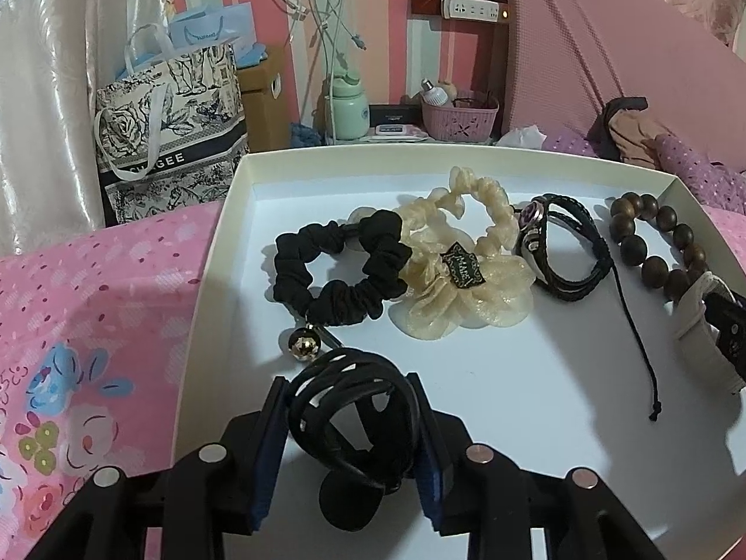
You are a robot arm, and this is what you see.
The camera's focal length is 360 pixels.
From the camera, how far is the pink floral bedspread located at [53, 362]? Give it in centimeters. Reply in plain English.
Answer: It's about 13.1 cm away.
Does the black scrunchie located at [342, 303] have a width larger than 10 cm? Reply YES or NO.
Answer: NO
